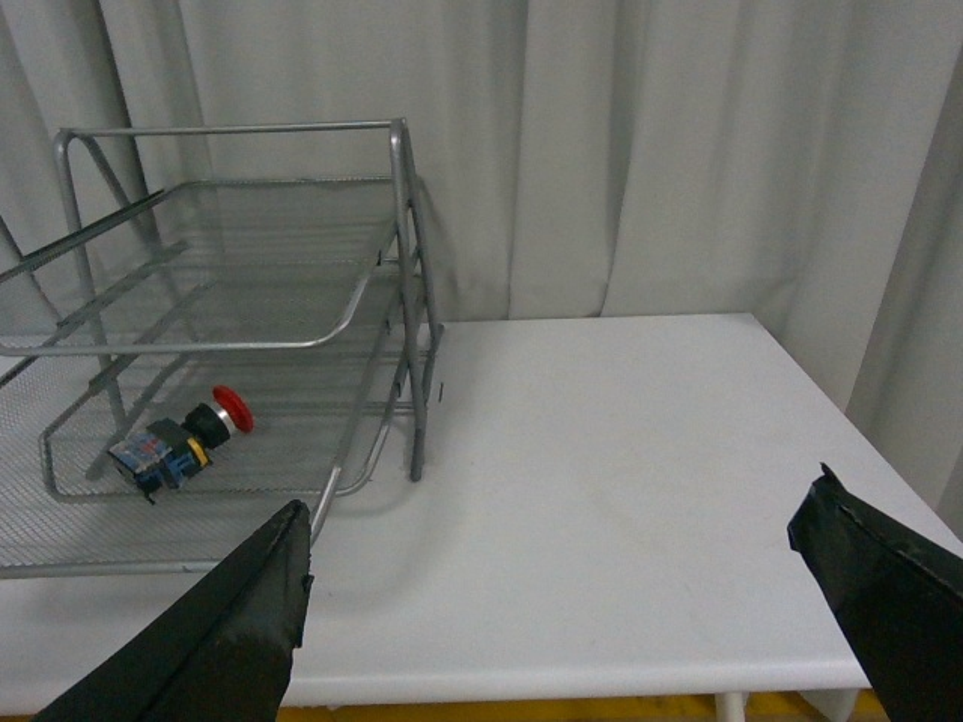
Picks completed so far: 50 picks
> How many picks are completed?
50 picks
> What's the straight-line gap from fingertip to the rack at (x=408, y=301)? [mm] A rough figure will do.
411mm
> How far would my fingertips travel in a straight line to get to the button at (x=182, y=439)? [mm] A rough figure will do.
365mm
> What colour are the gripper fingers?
Black
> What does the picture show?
A metal mesh rack holding a red push button stands on a white table in front of pale curtains, with two black gripper fingers in the foreground.
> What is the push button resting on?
The lower tier of the mesh rack
